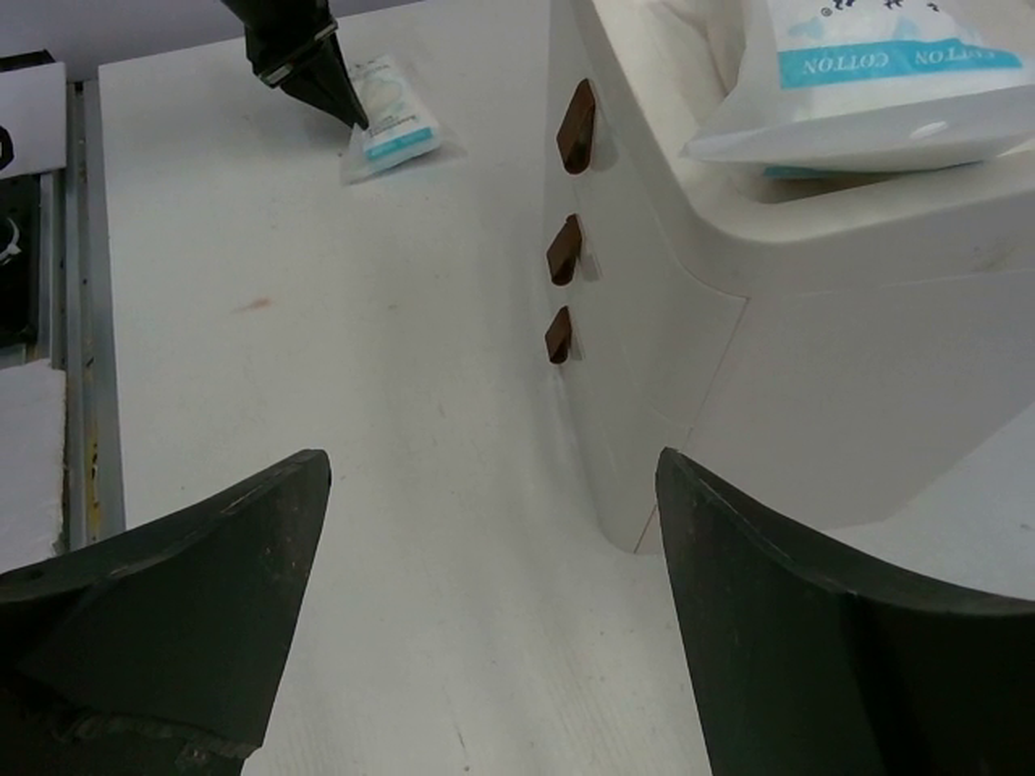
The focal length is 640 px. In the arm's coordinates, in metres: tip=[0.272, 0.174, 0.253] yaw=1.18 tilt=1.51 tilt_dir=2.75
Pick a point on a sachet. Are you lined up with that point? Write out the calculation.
Sachet: pixel (874, 73)
Going straight down, the gripper lands at: (496, 680)
Error right in the picture ≈ 0.094 m
Error up in the picture ≈ 0.084 m
Picture right, in the arm's axes = (cos(yaw), sin(yaw)) = (cos(1.18), sin(1.18)) = (0.381, 0.925)
Picture up, in the arm's axes = (-sin(yaw), cos(yaw)) = (-0.925, 0.381)
Move = error right × picture right + error up × picture up = 0.094 × (0.381, 0.925) + 0.084 × (-0.925, 0.381) = (-0.042, 0.119) m
Target = tip + move = (0.272, 0.174) + (-0.042, 0.119) = (0.230, 0.293) m
Length of the move = √((-0.042)² + 0.119²) = 0.126 m
Lined up (within 0.02 m)? 0.126 ≥ 0.02, so no
